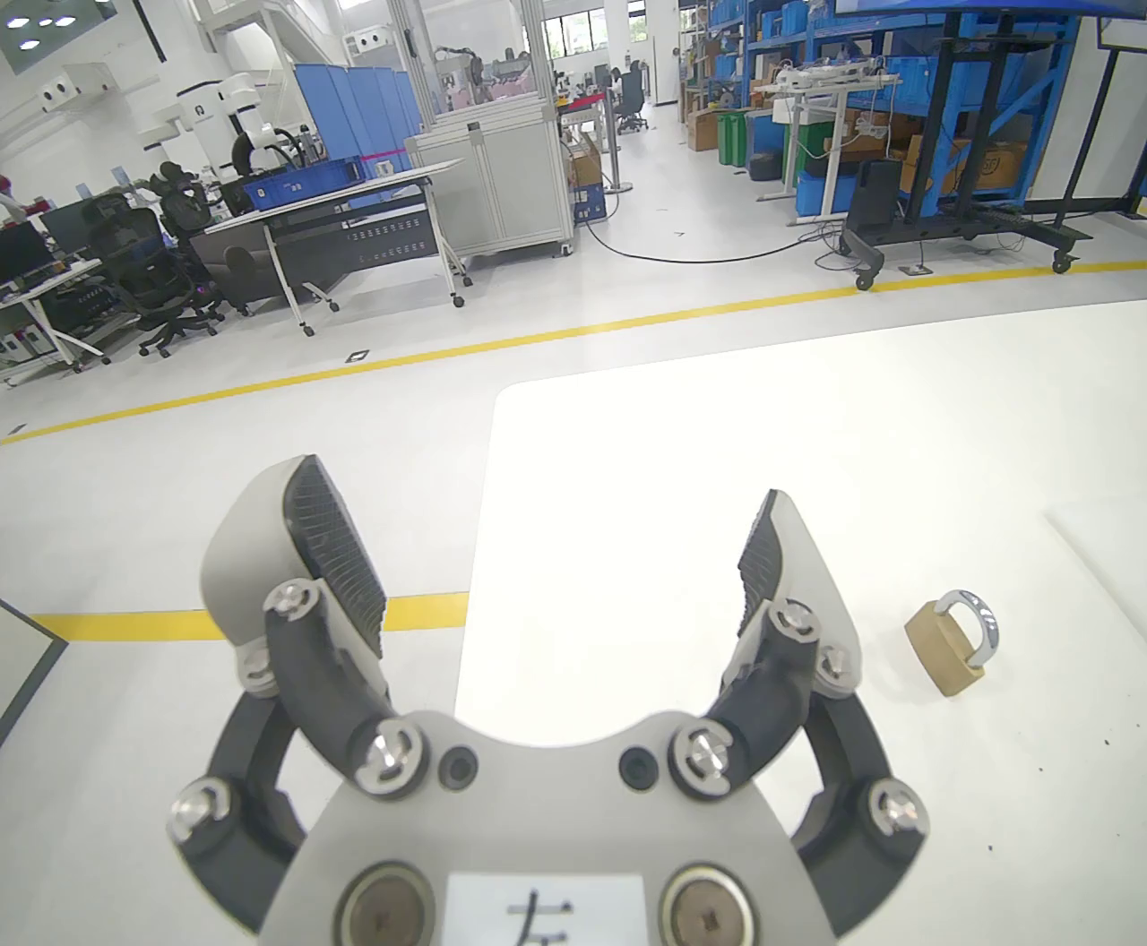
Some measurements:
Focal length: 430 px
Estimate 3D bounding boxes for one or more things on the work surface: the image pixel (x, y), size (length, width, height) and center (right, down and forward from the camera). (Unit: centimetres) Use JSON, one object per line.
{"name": "brass padlock", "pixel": [939, 643], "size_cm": [4.3, 2.0, 6.0], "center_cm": [21.0, 9.2, 23.0]}

